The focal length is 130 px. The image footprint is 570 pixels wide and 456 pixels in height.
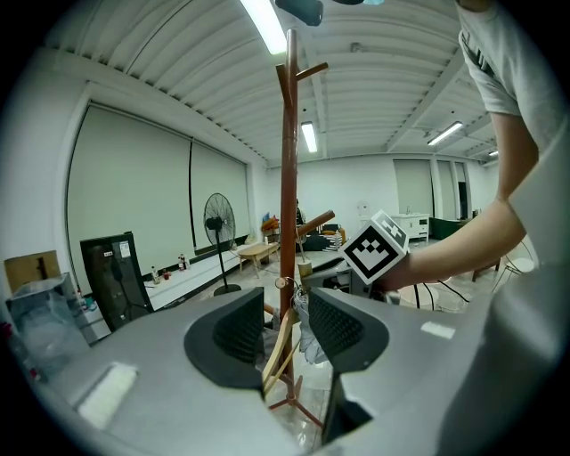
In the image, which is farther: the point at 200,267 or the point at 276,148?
the point at 276,148

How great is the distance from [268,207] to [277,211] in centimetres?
30.1

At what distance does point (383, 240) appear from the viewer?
0.15 metres

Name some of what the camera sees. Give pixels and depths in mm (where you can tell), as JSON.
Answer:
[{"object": "coat stand", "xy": [288, 177], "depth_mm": 255}, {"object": "light wooden hanger", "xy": [278, 352]}]

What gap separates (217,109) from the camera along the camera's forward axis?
159.4 cm

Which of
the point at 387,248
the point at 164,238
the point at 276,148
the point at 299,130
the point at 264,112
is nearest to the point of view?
the point at 387,248

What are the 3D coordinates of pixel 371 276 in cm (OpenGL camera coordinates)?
(11.2, -6.8, -15.4)

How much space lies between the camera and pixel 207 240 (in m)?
2.21

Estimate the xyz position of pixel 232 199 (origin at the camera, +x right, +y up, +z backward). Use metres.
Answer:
(-1.221, 0.559, -2.870)

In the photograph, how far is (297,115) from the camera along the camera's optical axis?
0.25 meters

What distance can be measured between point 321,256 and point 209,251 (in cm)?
234.3

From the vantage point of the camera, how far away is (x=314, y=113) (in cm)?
195.8

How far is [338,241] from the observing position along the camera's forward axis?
10.545 ft

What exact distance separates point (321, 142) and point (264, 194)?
2.14 m

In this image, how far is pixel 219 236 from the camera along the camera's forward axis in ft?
5.66

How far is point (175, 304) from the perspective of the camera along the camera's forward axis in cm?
128.9

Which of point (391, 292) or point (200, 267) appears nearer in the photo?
point (391, 292)

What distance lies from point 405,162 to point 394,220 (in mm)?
1873
